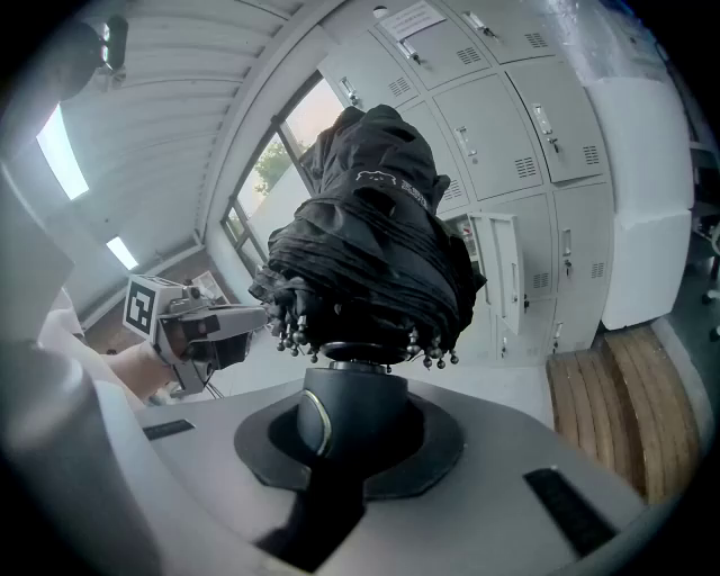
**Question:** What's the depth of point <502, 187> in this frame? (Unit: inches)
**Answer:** 18.0 inches

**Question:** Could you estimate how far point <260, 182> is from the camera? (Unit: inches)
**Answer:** 77.2 inches

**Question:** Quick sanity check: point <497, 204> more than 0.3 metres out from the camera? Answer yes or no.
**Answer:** yes

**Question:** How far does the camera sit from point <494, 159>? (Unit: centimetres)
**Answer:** 41.9 centimetres

